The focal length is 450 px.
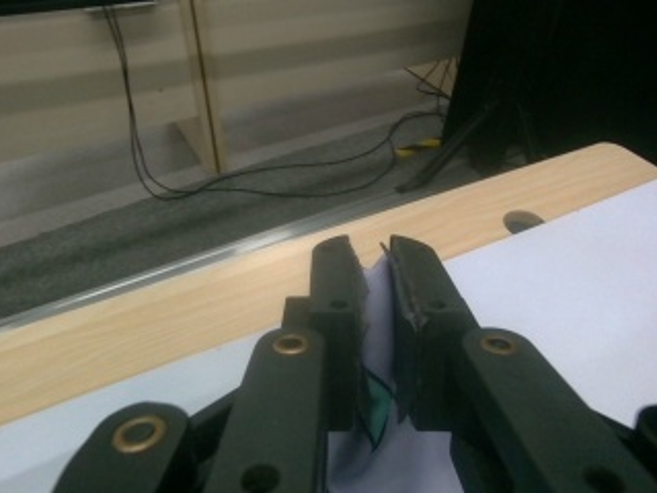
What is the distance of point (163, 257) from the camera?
4.262ft

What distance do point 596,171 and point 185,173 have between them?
1322 mm

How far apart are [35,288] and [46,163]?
22.81 inches

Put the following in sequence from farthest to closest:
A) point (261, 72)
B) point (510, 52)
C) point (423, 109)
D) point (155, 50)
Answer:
1. point (423, 109)
2. point (261, 72)
3. point (510, 52)
4. point (155, 50)

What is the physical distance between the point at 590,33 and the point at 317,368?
4.753ft

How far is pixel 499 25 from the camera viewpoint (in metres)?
1.233

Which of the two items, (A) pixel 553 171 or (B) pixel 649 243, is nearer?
(B) pixel 649 243

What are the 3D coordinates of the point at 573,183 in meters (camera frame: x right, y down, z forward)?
(0.304, -0.078, 0.549)

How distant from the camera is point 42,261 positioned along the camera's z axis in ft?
4.120

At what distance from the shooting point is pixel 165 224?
1.391 m

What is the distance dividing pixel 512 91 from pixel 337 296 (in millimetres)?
1501

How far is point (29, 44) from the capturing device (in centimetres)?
102.4

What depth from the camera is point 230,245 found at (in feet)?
4.422

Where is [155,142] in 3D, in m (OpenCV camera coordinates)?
(-0.657, -0.393, 1.681)

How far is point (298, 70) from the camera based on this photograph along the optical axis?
1.454m

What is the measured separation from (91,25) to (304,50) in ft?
2.028

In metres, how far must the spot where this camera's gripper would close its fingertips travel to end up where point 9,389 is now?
0.349

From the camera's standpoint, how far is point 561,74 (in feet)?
4.278

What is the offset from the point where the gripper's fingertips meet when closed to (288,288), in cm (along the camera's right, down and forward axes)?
(-4.6, 3.2, 29.9)

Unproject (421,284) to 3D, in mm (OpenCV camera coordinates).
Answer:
(18, 7, 87)

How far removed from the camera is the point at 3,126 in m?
1.103

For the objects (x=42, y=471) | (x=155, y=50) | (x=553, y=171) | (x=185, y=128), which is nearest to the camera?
(x=42, y=471)

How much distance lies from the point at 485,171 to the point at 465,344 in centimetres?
166.4

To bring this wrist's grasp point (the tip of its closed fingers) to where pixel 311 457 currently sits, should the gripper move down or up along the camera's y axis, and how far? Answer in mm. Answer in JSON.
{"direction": "down", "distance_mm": 16}

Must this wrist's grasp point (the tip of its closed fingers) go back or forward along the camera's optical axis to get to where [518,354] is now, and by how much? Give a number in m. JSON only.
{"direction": "back", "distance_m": 0.045}

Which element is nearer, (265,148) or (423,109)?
(265,148)

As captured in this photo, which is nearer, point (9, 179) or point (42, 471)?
point (42, 471)
